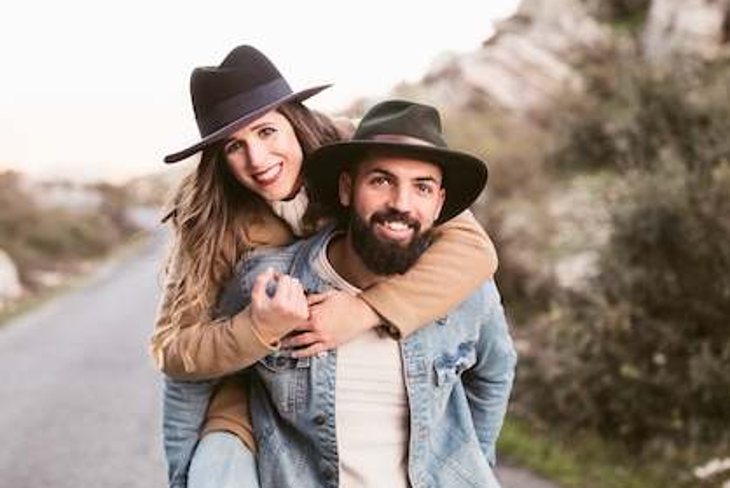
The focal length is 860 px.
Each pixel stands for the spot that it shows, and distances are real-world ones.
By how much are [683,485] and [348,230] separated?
457 cm

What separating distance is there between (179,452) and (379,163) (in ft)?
3.06

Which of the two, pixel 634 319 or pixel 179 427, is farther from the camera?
pixel 634 319

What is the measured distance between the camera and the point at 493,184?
13206mm

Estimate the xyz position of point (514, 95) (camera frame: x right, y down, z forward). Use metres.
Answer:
(2.94, -2.92, 17.08)

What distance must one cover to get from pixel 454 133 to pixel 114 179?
41.2 metres

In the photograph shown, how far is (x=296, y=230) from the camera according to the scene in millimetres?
2574

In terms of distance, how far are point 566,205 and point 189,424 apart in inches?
373

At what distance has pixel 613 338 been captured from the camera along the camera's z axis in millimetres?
6773

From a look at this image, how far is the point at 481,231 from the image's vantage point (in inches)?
95.9

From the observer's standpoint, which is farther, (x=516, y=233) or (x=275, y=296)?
(x=516, y=233)

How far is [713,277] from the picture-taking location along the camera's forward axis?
6740 mm

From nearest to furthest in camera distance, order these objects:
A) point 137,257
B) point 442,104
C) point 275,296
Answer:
point 275,296, point 442,104, point 137,257

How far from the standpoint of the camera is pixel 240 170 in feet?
8.36

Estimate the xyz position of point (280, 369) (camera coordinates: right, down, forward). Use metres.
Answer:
(-0.22, 0.33, 2.22)

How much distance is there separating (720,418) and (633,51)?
10904 millimetres

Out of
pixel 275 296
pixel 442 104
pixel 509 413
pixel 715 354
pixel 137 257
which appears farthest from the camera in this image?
pixel 137 257

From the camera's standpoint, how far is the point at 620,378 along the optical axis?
6642mm

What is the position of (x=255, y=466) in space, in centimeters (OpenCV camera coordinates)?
(-29, 59, 226)

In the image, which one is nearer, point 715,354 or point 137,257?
point 715,354

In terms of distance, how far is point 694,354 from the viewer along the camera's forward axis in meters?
6.44

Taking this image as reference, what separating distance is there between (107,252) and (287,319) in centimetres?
2468

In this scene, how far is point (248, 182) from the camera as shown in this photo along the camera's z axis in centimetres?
255
